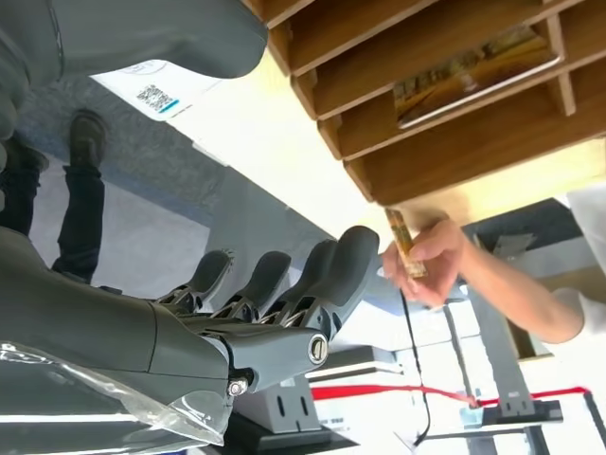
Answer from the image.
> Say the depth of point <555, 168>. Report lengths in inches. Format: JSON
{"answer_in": 19.0}
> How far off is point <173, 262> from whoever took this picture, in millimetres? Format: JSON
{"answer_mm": 1970}
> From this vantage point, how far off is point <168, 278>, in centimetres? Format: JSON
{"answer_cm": 195.6}
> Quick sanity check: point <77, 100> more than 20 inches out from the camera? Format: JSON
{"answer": true}
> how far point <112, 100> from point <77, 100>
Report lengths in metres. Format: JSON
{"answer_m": 0.107}
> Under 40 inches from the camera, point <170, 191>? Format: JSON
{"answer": false}
